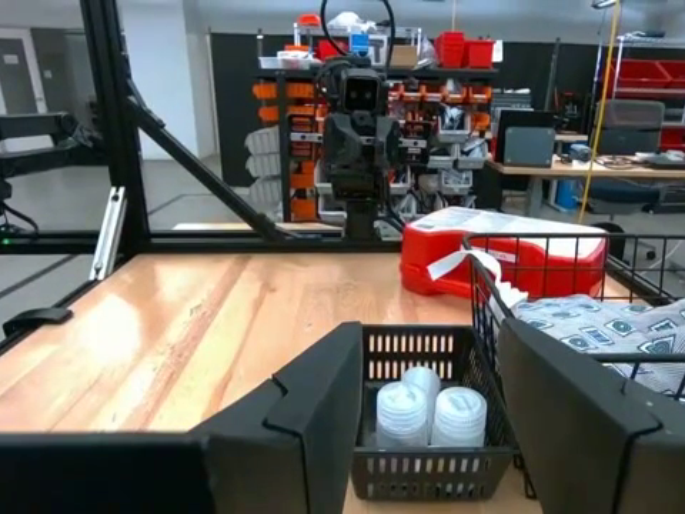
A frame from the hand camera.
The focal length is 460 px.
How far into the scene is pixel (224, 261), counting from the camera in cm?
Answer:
73.2 cm
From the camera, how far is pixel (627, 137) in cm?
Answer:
264.4 cm
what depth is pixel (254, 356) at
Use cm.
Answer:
46.9 cm
